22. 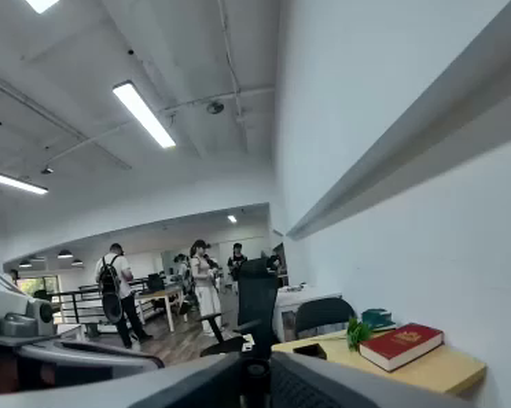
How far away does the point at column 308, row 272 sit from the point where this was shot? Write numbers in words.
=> Two hundred sixty-nine centimetres
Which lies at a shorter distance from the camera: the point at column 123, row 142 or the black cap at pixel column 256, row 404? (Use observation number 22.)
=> The black cap at pixel column 256, row 404
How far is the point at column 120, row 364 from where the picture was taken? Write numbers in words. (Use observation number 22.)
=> Ten centimetres
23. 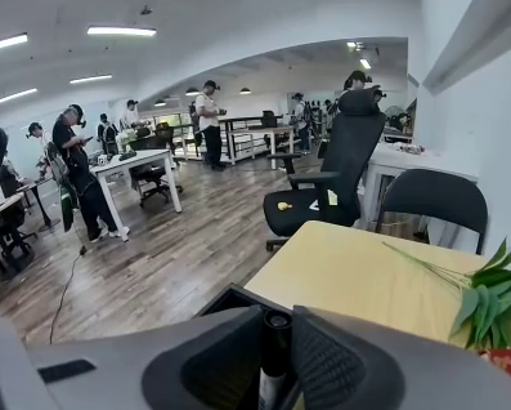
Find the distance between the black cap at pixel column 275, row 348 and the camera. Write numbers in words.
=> Ten centimetres
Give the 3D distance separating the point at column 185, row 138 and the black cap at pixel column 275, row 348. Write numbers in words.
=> Six hundred fourteen centimetres
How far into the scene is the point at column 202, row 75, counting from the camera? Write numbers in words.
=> Four hundred twenty-nine centimetres
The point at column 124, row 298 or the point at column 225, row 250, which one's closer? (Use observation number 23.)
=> The point at column 124, row 298
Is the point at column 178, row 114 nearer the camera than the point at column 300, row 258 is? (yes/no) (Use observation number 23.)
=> No
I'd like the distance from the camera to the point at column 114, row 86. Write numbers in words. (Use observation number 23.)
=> Four hundred eighty-one centimetres
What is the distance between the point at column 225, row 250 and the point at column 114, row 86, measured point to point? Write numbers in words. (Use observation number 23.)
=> Six hundred forty-six centimetres
